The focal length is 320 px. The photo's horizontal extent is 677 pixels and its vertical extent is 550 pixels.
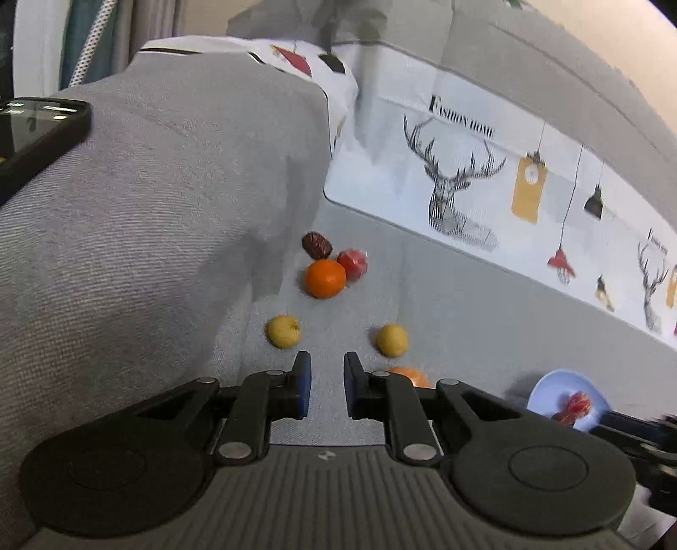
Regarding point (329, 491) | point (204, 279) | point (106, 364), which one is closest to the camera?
point (329, 491)

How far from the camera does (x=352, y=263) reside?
29.7 centimetres

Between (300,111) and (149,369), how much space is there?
226mm

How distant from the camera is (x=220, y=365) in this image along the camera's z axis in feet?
0.492

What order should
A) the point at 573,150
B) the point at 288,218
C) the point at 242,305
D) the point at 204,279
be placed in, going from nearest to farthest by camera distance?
the point at 204,279
the point at 242,305
the point at 288,218
the point at 573,150

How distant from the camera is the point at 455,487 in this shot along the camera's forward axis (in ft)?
0.150

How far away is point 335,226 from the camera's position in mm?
362

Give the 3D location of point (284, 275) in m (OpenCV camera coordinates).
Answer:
(-0.042, -0.006, 0.293)

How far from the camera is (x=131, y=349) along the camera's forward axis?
0.267 feet

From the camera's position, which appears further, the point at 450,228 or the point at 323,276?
the point at 450,228

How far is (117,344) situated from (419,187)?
45.9 centimetres

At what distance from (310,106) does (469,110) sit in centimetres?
32.4

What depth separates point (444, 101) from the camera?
422mm

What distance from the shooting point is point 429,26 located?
36.3cm

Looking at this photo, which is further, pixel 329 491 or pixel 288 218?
pixel 288 218

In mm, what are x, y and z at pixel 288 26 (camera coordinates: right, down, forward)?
(-77, -483, 448)

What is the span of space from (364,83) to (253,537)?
20.71 inches

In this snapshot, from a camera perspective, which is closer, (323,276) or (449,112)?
(323,276)

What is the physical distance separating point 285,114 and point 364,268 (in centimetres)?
15.9

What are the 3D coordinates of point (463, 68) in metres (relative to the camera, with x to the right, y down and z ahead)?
(0.219, -0.348, 0.394)

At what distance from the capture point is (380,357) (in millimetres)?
257

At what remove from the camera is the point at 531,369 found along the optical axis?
289 millimetres

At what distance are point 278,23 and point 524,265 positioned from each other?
0.610 metres
